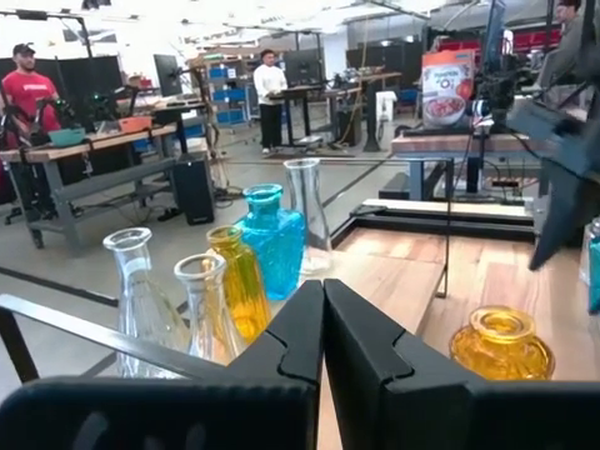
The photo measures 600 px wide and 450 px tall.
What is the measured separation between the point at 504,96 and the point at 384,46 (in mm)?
3897

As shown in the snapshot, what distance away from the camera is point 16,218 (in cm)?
431.8

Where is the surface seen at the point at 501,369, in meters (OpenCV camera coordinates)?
(0.147, 0.105, 0.296)

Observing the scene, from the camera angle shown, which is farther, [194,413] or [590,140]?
[590,140]

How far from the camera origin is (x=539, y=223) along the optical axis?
0.676 m

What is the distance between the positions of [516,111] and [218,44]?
5499mm

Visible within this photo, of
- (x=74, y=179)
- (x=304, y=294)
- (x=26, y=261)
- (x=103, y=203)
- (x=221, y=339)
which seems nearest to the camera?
(x=304, y=294)

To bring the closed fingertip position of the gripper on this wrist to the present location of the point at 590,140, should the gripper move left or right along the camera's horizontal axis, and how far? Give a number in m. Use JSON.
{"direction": "right", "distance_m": 0.144}

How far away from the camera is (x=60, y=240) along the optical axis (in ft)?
11.501

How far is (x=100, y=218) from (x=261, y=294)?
13.338 ft

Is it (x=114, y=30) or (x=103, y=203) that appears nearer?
(x=103, y=203)

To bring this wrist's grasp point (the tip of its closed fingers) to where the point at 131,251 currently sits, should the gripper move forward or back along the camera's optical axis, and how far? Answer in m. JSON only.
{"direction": "forward", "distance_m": 0.187}

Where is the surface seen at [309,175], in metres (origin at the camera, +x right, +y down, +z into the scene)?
(0.012, -0.063, 0.517)

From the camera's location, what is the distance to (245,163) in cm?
529.7

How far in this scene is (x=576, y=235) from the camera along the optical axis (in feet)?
2.092

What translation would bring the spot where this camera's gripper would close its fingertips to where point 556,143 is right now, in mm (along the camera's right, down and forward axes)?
(156, -72, 150)

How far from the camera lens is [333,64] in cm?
522.1

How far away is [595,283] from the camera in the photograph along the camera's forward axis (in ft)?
1.544

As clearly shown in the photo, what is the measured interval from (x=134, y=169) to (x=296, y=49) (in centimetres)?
271.5

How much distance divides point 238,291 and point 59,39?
5.121m

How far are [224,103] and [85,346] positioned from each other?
13.574ft

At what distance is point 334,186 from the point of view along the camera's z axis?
4.067 metres

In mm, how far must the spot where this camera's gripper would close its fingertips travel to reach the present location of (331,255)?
463

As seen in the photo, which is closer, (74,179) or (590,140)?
(590,140)

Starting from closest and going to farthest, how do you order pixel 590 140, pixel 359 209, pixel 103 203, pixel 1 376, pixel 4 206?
pixel 590 140 < pixel 359 209 < pixel 1 376 < pixel 103 203 < pixel 4 206

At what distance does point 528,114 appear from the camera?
0.274m

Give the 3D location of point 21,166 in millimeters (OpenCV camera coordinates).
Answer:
(-2351, -491, 3334)
